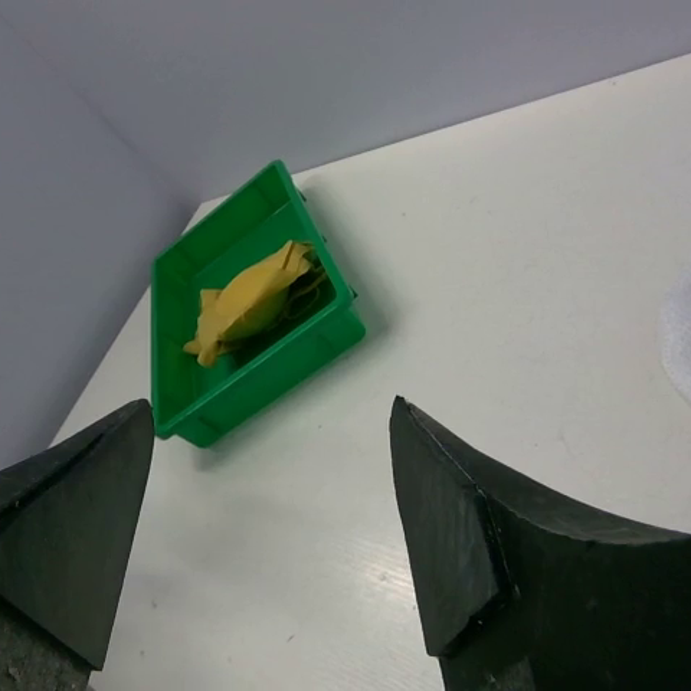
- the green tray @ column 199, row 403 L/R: left
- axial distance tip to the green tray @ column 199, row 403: 0.225 metres
